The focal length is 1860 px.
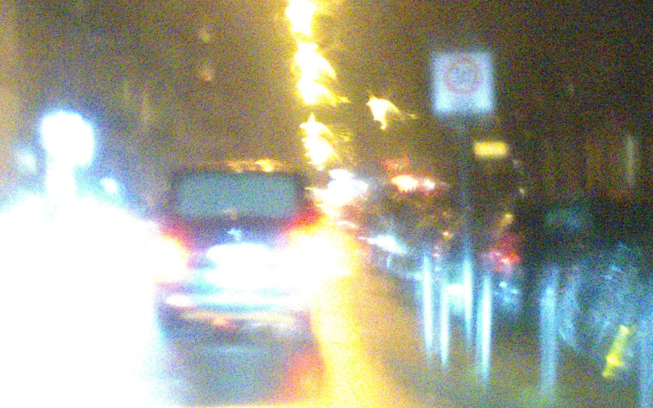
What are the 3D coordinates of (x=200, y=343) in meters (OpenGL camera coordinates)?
(-1.34, -1.47, -19.77)

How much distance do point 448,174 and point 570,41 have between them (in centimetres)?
176

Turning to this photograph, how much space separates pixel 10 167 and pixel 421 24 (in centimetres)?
3590

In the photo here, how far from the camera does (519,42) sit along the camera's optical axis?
18471 mm

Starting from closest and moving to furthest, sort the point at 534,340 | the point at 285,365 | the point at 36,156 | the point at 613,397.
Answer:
the point at 613,397 → the point at 534,340 → the point at 285,365 → the point at 36,156

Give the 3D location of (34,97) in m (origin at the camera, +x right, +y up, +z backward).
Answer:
(-8.37, 3.05, -53.27)

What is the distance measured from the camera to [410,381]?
52.3 ft

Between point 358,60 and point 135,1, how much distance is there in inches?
2135

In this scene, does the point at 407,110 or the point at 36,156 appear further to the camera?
the point at 36,156

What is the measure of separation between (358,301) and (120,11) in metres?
53.2

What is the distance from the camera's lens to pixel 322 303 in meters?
19.9

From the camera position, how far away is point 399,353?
59.8 ft

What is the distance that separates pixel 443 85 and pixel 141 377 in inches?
180

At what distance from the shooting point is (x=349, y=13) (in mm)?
18550

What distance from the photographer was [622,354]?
14.7m

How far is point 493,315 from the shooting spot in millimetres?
18517

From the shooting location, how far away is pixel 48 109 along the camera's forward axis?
53.5 meters

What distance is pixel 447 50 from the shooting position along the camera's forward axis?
18.6 m

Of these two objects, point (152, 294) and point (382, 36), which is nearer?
point (382, 36)

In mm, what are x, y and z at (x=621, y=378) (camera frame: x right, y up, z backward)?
(2336, -1371, -14717)

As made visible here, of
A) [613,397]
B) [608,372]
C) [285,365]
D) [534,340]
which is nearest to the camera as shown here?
[613,397]

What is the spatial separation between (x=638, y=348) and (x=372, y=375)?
2491 millimetres

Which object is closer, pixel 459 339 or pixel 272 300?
pixel 459 339
